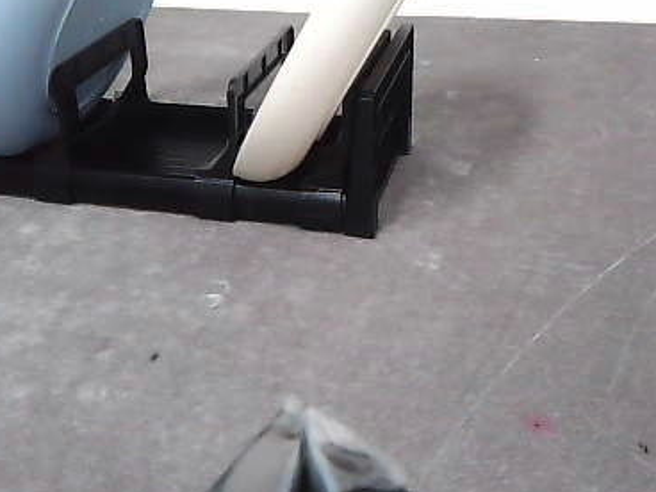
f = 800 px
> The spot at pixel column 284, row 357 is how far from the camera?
13.5 in.
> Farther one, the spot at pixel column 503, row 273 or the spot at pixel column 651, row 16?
The spot at pixel column 651, row 16.
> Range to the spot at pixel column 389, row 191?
18.5 in.
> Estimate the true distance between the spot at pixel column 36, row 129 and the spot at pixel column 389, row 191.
8.0 in.
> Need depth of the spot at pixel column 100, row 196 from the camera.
18.1 in.
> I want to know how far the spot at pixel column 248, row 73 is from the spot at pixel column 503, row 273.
6.6 in.
